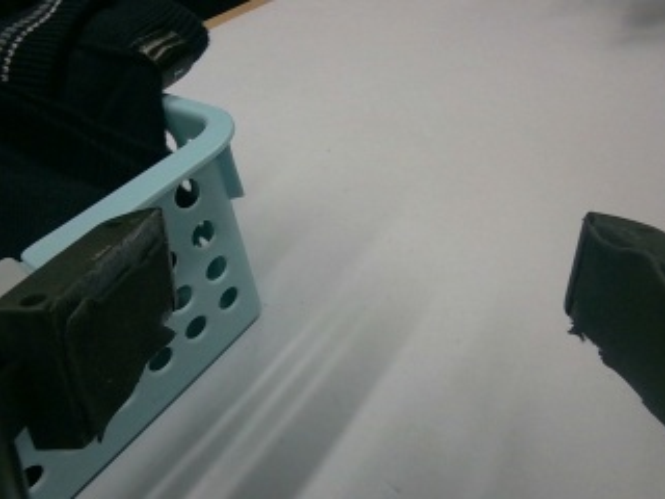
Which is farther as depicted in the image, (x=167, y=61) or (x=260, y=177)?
(x=260, y=177)

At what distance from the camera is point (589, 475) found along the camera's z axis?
4.95 inches

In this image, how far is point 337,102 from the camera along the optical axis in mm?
317

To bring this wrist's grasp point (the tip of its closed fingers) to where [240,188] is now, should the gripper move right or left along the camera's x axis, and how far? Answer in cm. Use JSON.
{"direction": "left", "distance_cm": 4.1}

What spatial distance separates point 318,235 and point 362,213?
0.085 feet

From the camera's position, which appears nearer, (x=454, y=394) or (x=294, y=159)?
(x=454, y=394)

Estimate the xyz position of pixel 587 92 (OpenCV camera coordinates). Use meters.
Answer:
(0.163, -0.100, 0.284)

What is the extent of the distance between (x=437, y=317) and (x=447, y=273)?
24 millimetres

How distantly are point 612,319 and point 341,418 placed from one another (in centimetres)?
9.3

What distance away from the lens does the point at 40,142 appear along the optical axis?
0.15 m

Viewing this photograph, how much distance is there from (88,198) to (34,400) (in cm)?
9.5

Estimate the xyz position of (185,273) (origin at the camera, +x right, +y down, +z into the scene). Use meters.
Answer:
(-0.045, 0.007, 0.141)

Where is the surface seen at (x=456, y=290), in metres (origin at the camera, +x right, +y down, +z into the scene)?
(0.050, 0.016, 0.180)

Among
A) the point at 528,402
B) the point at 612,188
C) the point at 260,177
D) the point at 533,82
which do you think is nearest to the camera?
the point at 528,402

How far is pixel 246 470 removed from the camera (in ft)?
0.46

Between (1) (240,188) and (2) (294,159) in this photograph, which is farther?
(2) (294,159)

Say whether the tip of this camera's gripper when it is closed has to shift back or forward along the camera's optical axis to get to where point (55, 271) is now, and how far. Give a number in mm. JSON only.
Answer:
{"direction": "back", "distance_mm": 41}

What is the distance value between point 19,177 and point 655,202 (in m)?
0.26

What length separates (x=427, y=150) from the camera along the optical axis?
257 mm

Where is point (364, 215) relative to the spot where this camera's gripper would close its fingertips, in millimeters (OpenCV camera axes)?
(4, -19, 110)

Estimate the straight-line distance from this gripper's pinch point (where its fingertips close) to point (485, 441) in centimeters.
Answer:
7.1

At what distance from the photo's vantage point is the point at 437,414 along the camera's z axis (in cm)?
14.4

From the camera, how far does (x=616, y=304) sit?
0.254 feet

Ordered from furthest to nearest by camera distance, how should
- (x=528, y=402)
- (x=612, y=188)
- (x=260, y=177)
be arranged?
(x=260, y=177)
(x=612, y=188)
(x=528, y=402)

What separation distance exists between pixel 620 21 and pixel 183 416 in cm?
42.7

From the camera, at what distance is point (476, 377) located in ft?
0.50

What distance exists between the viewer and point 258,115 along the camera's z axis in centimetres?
31.9
